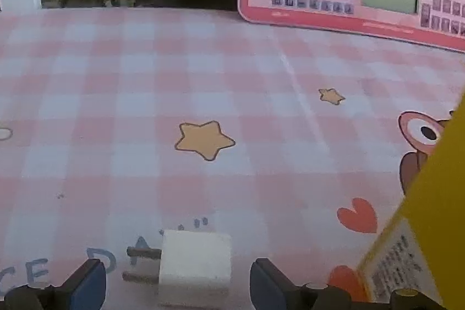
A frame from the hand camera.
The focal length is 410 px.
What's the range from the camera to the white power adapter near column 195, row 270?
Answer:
Depth: 6.3in.
